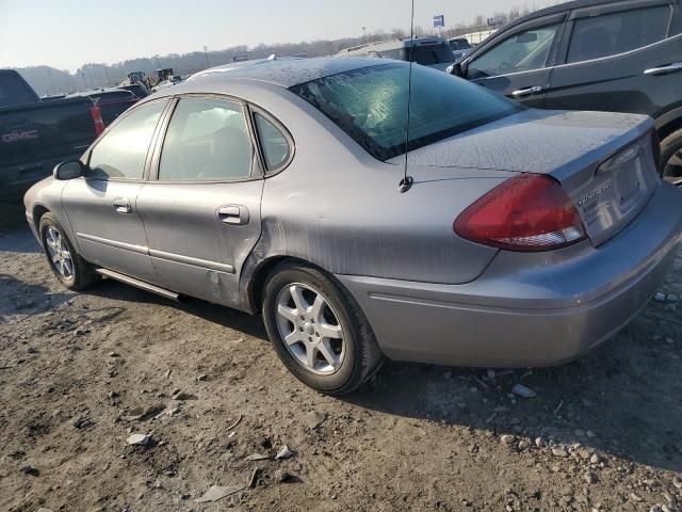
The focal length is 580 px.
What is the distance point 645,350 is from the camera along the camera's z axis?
9.73 ft

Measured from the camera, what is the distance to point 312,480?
243 centimetres

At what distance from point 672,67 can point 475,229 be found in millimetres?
3332

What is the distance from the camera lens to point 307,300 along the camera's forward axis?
9.63 ft

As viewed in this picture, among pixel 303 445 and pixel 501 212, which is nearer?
pixel 501 212

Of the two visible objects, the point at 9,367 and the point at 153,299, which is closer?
the point at 9,367

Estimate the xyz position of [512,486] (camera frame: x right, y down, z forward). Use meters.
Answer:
(0.66, 0.89, 2.24)

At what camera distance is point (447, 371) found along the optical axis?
3.03 metres

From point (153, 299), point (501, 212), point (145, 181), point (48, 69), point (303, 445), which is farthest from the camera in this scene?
point (48, 69)

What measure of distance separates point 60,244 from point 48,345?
1251 millimetres

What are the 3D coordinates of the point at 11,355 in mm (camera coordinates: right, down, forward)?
(-2249, 679, 3971)

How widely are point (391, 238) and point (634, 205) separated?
45.3 inches

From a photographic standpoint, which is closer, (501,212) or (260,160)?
(501,212)

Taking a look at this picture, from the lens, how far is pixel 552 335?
221cm

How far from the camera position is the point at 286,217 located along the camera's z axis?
2.78 metres

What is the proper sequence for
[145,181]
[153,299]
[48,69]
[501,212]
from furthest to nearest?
[48,69] → [153,299] → [145,181] → [501,212]

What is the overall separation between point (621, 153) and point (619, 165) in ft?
0.18

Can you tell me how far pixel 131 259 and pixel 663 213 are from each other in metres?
3.24

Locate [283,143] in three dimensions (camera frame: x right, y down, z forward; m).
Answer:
(-0.29, -0.56, 2.92)

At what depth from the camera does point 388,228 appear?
2.40 meters

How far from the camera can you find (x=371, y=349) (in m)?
2.71

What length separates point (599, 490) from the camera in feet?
7.11

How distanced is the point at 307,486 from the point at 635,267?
1611 millimetres
